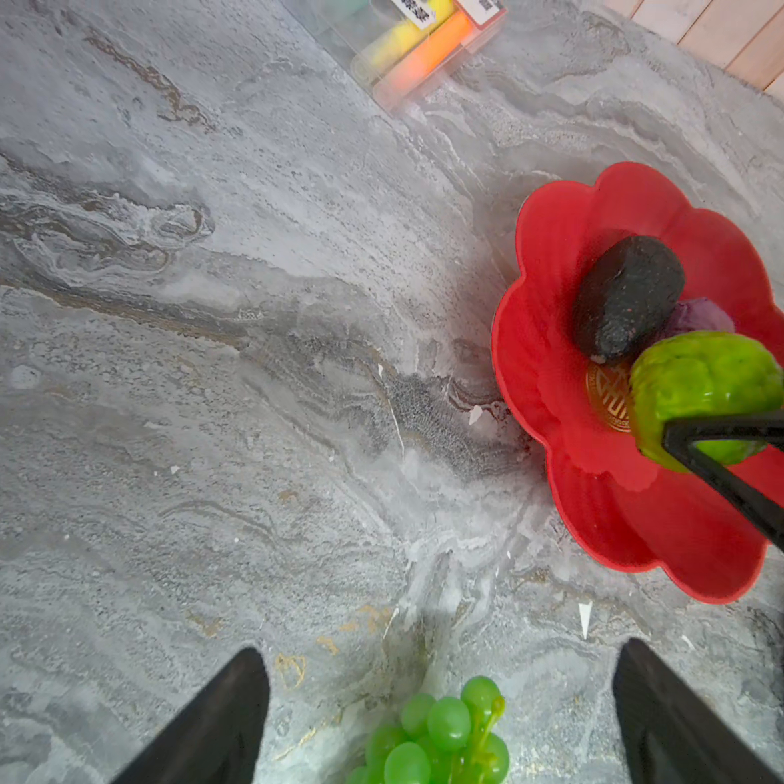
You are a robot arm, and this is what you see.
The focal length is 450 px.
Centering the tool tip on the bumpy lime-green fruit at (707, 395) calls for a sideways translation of 12 cm right.
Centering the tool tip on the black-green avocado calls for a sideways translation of 11 cm right.
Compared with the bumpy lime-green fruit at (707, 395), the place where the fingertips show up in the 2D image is lower.
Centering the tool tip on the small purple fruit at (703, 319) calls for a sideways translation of 16 cm right.
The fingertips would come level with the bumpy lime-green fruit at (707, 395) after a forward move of 13 cm.
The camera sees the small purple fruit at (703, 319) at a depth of 28 cm.
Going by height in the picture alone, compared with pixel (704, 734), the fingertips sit higher.
